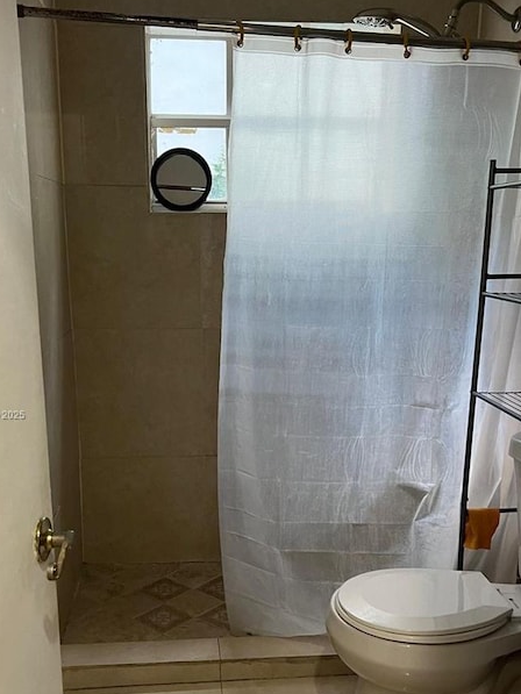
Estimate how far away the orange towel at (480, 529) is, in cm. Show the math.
Opposite edges: (482, 508), (482, 550)
Physical size: about 12.2 cm
Size in pixels = 550 - 508 = 42 px
Focal length: about 760 px
Depth = focal length * physical size / size in pixels = 760 * 12.2 / 42 = 220.8 cm
